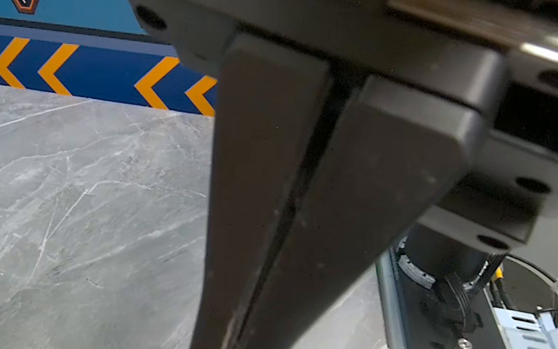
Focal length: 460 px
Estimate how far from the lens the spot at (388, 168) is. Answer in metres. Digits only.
0.083
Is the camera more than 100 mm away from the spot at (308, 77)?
no
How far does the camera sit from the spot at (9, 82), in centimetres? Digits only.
72.2
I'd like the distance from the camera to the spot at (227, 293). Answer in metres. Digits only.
0.090
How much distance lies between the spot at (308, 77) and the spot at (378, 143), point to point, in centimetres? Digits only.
1.6
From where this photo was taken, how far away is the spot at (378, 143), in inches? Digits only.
3.3
